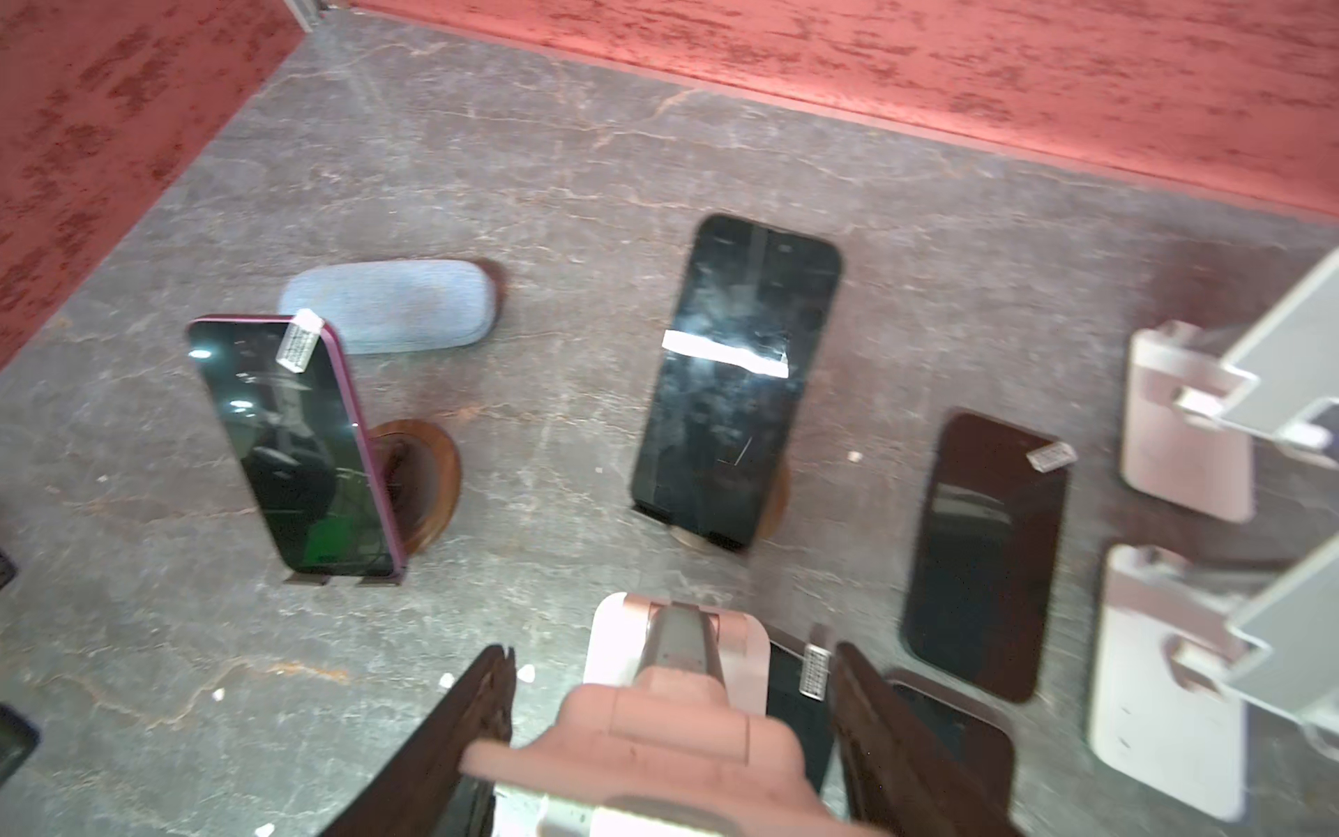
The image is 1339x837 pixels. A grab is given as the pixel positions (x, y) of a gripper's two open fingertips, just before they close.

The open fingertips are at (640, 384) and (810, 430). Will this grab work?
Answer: Yes

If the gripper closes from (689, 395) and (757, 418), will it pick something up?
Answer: No

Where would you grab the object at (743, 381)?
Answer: [[642, 377], [809, 434]]

